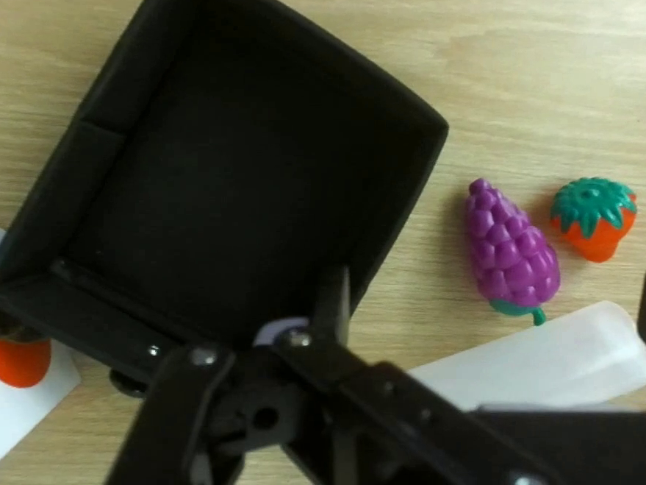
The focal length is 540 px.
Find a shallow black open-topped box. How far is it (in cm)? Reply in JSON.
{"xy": [232, 178], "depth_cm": 28.5}
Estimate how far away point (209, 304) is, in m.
0.290
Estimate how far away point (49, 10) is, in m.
0.264
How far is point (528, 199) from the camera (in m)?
0.319
